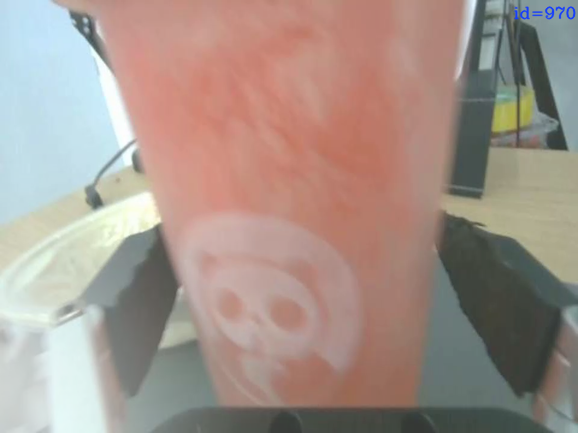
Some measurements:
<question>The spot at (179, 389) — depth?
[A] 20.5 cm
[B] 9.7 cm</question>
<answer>A</answer>
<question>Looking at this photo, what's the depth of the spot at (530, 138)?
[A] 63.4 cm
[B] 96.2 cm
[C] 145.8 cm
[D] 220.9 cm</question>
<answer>A</answer>
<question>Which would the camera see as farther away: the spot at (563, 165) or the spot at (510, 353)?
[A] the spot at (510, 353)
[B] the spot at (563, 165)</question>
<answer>B</answer>
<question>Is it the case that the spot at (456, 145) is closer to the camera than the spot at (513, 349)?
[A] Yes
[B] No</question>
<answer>B</answer>
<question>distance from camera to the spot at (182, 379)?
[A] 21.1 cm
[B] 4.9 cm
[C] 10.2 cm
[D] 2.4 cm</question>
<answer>A</answer>
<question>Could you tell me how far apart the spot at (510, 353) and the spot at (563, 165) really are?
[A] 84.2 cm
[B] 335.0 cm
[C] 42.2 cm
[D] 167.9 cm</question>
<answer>C</answer>
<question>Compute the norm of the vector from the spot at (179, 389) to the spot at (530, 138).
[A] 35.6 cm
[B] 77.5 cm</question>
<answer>B</answer>
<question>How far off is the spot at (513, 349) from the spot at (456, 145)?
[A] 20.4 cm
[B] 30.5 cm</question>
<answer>B</answer>
